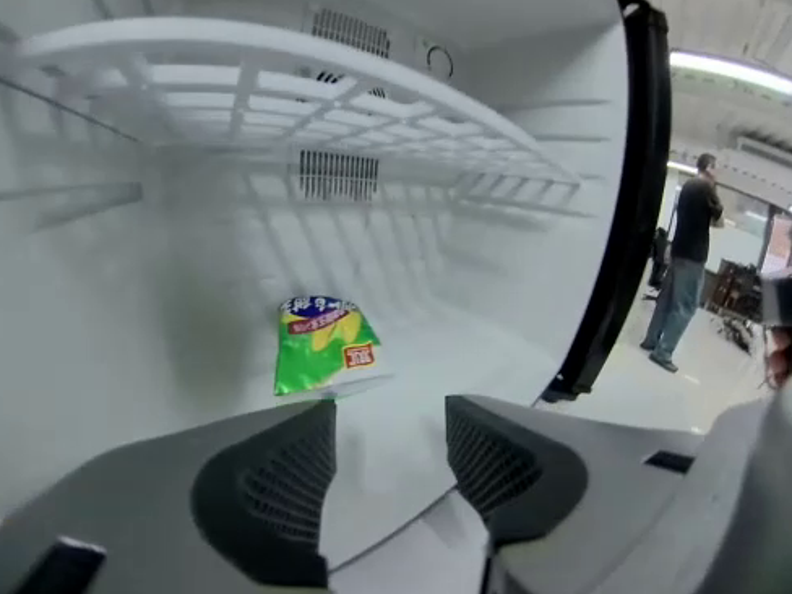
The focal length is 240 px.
Input: How wide is the green snack packet, so I know how far to open the claw, in cm? Answer in a sentence.
Output: Measured across, the green snack packet comes to 8.5 cm.
